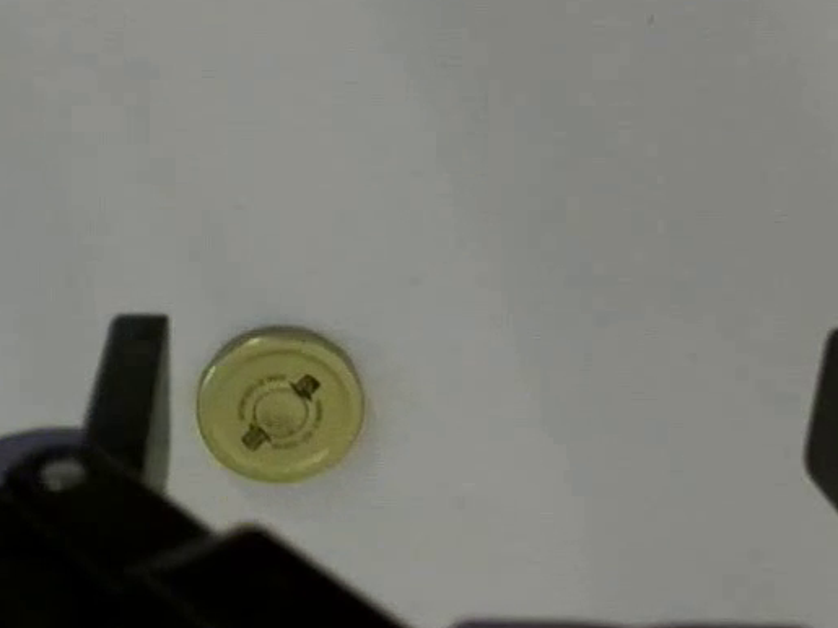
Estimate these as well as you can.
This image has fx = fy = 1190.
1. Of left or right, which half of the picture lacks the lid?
right
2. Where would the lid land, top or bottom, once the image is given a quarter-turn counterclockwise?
bottom
